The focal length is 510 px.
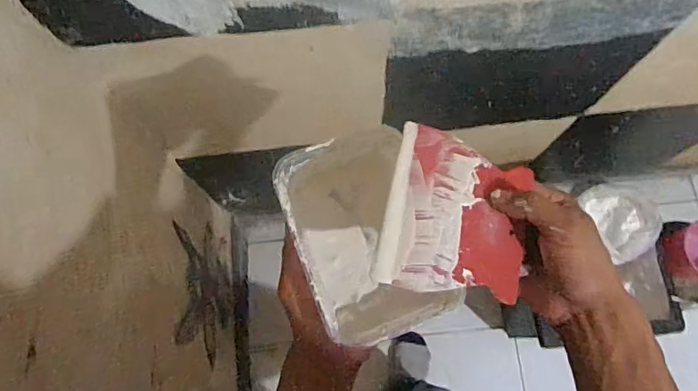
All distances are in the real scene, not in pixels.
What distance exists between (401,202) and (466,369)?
3.484ft

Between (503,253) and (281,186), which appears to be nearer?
(503,253)

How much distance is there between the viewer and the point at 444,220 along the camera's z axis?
376 millimetres

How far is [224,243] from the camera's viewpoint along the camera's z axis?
1.254 m

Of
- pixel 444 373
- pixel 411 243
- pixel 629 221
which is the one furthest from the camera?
pixel 444 373

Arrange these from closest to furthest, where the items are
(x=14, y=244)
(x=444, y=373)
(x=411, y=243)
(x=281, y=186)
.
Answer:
(x=411, y=243) < (x=281, y=186) < (x=14, y=244) < (x=444, y=373)

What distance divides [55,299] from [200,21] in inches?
13.59

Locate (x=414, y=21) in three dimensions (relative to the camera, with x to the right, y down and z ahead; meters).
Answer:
(0.081, -0.216, 0.637)

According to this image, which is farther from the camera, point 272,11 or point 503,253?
point 272,11

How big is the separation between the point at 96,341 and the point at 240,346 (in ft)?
2.240

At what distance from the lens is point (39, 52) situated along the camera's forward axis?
549mm

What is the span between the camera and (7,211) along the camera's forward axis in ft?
1.573

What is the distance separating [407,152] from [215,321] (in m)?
0.874

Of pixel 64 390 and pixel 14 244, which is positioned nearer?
pixel 14 244

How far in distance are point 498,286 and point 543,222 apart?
0.056 meters

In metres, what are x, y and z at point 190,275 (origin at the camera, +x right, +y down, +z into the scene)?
(-0.310, 0.157, 1.004)

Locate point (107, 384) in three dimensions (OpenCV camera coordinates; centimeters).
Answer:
(-30.3, 23.7, 64.5)

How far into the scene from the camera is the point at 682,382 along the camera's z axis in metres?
1.441

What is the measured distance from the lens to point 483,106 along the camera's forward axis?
879 millimetres

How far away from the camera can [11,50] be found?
0.504 metres

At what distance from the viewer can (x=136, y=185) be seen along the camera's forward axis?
2.563 feet

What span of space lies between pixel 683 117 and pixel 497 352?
801mm

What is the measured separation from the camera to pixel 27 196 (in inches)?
20.31
